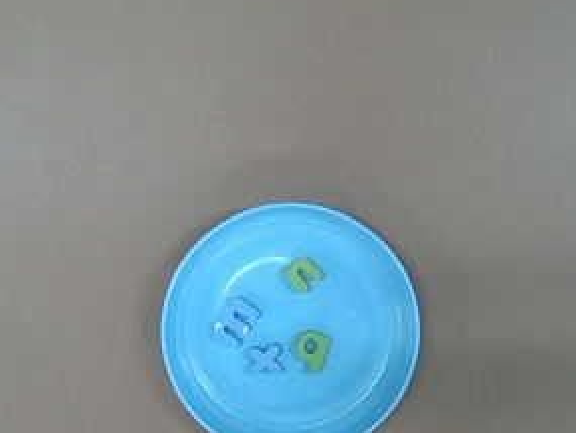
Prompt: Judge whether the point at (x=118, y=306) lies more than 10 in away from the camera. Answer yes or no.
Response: yes

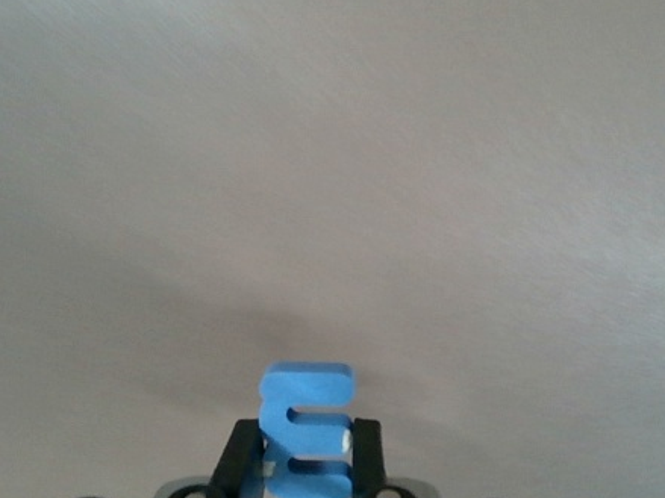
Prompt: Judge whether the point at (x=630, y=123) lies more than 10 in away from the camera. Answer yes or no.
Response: no

